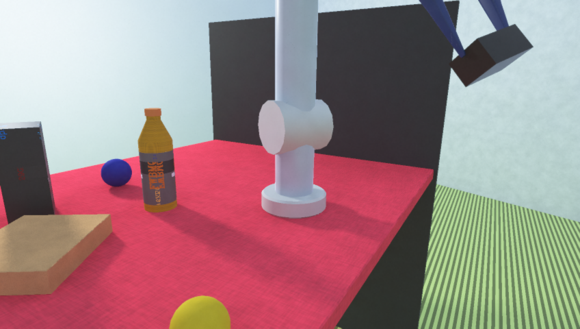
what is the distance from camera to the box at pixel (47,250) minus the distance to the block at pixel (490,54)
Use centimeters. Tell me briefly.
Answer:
Around 13.7 cm deeper.
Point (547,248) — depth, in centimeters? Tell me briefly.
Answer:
It's roughly 195.0 cm from the lens.
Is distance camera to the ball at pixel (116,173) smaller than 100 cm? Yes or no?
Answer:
Yes
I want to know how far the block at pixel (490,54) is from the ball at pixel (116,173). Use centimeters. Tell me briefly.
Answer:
They're about 75.9 cm apart.
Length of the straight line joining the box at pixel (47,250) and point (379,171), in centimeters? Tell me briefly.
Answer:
Estimated: 79.7 cm.
